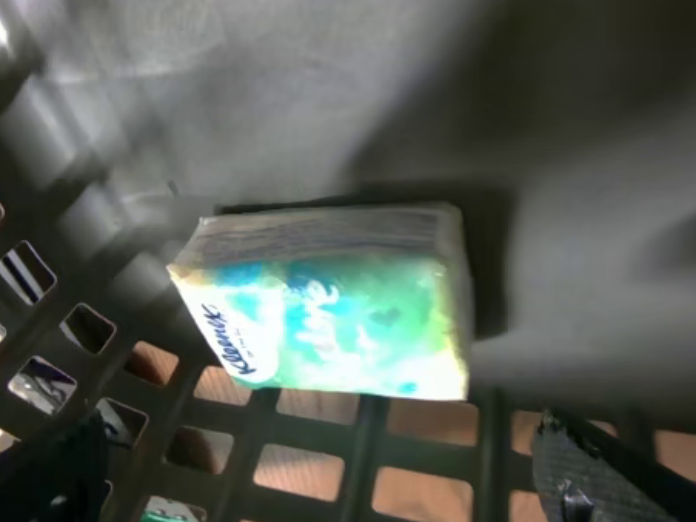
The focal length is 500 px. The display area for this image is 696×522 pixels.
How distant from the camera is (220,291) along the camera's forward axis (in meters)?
0.128

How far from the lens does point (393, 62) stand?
0.106 metres

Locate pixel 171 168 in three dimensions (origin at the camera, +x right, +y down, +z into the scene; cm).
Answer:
(-5.1, -2.7, 14.0)

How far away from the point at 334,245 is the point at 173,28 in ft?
0.205

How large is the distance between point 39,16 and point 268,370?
109mm

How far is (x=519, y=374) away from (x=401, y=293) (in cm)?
6.8

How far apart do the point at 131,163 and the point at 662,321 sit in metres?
0.151

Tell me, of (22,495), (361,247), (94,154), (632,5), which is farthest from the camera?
(94,154)

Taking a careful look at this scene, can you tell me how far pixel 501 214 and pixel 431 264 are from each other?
2.6 cm

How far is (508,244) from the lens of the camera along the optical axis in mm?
130

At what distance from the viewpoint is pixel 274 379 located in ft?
0.481

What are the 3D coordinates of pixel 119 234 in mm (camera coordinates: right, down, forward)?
(-78, -9, 165)

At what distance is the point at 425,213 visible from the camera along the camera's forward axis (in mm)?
123

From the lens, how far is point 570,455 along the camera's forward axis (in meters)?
0.085

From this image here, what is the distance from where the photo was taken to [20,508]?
0.066 m

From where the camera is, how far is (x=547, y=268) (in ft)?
0.434

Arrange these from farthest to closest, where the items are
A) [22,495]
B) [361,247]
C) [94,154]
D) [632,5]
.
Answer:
1. [94,154]
2. [361,247]
3. [632,5]
4. [22,495]

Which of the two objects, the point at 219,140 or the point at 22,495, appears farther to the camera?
the point at 219,140

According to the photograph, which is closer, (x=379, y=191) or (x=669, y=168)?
(x=669, y=168)

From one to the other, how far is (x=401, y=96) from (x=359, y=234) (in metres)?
0.033

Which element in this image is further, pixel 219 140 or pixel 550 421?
pixel 219 140

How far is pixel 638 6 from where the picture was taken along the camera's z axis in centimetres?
9.0

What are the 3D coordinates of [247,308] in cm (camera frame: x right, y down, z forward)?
(-2.7, 1.2, 13.0)
